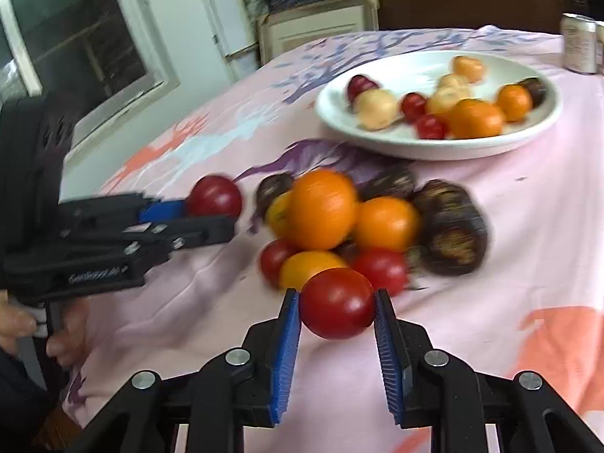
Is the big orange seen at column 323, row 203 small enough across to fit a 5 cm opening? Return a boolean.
true
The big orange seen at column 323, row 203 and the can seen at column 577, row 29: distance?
They're about 47.1 cm apart.
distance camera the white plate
Roughly 38.3 cm.
